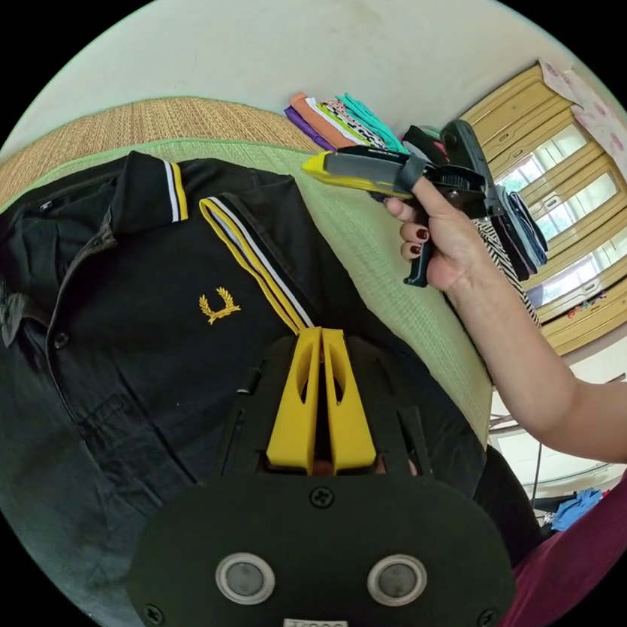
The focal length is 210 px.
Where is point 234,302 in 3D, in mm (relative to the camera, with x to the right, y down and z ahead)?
(-74, -11, 192)

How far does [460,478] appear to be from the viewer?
226mm

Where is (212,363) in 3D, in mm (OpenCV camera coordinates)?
(-82, 38, 156)

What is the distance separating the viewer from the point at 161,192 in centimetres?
18.9

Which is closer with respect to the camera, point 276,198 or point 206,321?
point 206,321

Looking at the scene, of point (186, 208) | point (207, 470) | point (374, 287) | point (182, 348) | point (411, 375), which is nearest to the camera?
point (207, 470)

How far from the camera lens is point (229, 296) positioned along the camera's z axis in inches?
7.55

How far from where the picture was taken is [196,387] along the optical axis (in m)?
0.141

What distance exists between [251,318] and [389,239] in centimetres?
41.8

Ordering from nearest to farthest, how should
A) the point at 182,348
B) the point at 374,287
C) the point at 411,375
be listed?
the point at 182,348 → the point at 411,375 → the point at 374,287

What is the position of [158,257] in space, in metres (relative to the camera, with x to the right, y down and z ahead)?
(-0.148, -0.057, 0.170)

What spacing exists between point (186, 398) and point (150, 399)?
0.028m

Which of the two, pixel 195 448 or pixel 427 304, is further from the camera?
pixel 427 304

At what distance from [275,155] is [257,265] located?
0.360 m

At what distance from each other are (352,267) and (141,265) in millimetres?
285

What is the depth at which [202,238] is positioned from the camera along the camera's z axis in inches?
8.00

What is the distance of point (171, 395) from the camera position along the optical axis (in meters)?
0.128

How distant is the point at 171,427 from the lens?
0.386 feet

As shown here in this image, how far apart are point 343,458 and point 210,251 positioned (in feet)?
0.709

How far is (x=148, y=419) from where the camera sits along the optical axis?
111 mm

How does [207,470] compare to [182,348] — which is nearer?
[207,470]

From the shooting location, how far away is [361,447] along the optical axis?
5.9 cm

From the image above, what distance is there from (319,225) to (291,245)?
0.106 m
